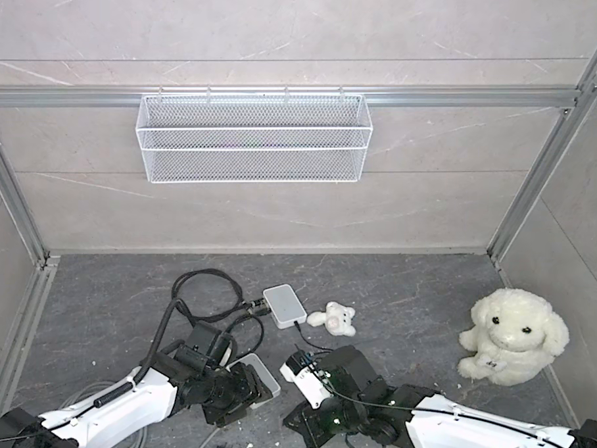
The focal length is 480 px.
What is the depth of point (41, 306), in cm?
114.2
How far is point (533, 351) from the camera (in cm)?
91.5
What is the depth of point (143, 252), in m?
1.255
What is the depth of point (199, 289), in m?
1.163
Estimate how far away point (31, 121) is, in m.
0.992
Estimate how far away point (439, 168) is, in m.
1.090
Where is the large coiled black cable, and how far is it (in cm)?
(191, 273), 118.7 cm
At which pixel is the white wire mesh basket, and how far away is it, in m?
(252, 144), 0.963 m
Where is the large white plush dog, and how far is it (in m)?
(513, 339), 0.869 m
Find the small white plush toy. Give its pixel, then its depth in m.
(336, 318), 1.052 m
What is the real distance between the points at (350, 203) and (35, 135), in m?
0.726
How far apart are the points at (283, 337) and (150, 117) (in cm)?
53.7
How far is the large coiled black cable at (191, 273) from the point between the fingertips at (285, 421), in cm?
47.9
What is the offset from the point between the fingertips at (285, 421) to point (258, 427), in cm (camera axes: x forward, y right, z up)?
7.7, -4.8, -3.3
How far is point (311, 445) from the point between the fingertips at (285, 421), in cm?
10.5
